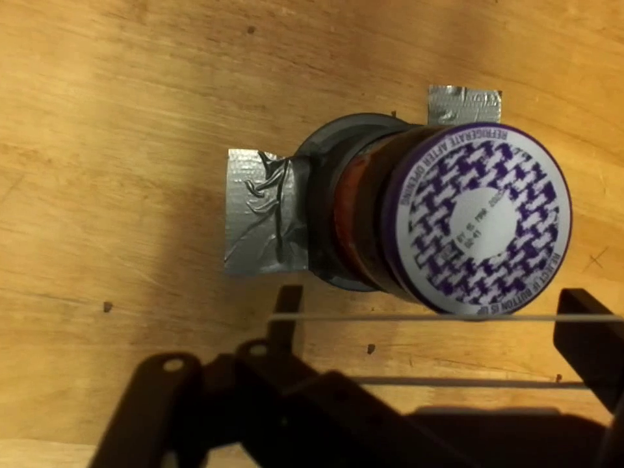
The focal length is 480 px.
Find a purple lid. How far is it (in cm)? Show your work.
Position in the image: (476, 202)
Opposite edges: (476, 123), (476, 314)
Apparent size = 314 - 123 = 191 px
Real size: about 5.8 cm
Depth = focal length * real size / apparent size = 480 * 5.8 / 191 = 14.6 cm
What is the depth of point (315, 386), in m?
0.093
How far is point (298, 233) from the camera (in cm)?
27.5
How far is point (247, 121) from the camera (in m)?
0.266
